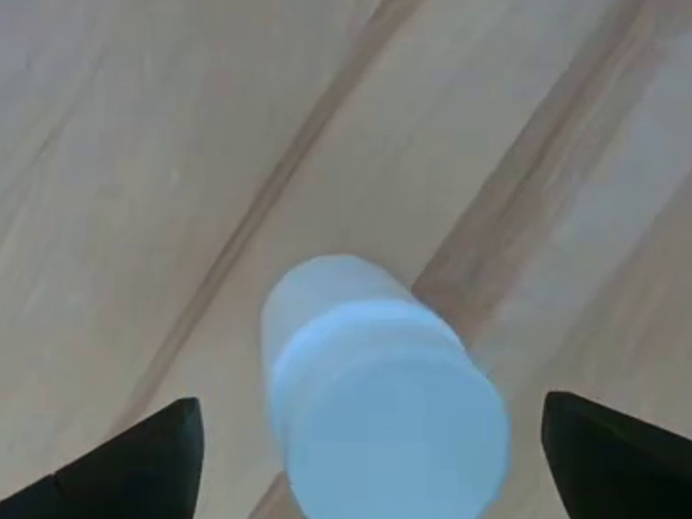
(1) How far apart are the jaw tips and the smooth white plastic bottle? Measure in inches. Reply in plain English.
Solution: Straight-line range from the fingertips to the smooth white plastic bottle: 0.9 in.
